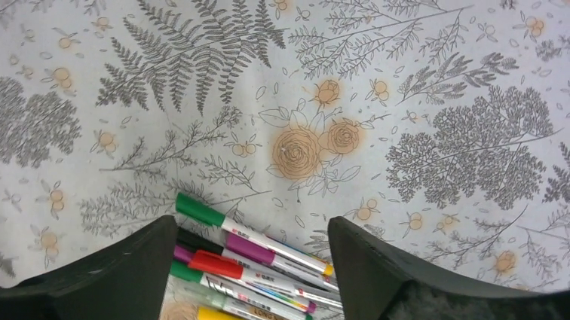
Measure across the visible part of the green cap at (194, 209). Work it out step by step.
Physical size ≈ 4.0 cm
Endpoints: (176, 200), (221, 223)
Apparent size = √((221 − 176)² + (223 − 200)²) = 51 px
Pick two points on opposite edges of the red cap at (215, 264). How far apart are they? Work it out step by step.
Physical size ≈ 4.0 cm
Endpoints: (192, 258), (242, 272)
Apparent size = √((242 − 192)² + (272 − 258)²) = 52 px
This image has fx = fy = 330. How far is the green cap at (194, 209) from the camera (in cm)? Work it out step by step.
Depth = focal length × physical size ÷ apparent size = 330 × 4.0 ÷ 51 = 25.9 cm
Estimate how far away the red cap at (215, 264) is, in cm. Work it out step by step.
Depth = focal length × physical size ÷ apparent size = 330 × 4.0 ÷ 52 = 25.4 cm
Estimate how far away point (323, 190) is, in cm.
27.3
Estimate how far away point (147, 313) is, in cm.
11.3
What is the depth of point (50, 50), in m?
0.250
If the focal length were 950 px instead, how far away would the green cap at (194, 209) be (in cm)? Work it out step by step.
Depth = focal length × physical size ÷ apparent size = 950 × 4.0 ÷ 51 = 74.5 cm
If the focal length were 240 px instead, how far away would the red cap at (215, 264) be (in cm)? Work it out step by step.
Depth = focal length × physical size ÷ apparent size = 240 × 4.0 ÷ 52 = 18.5 cm
